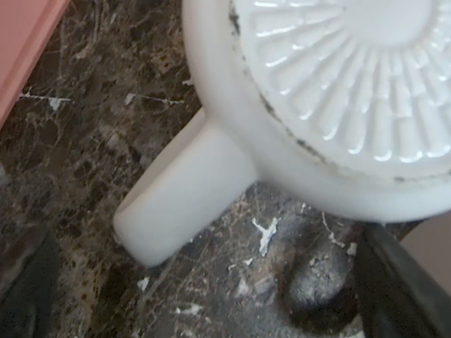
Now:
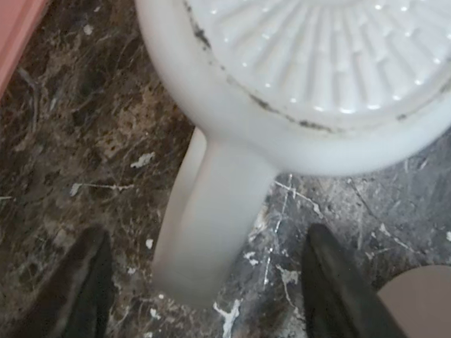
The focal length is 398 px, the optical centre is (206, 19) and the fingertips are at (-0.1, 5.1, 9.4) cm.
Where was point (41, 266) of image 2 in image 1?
[94, 165]
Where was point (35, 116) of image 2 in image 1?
[96, 28]
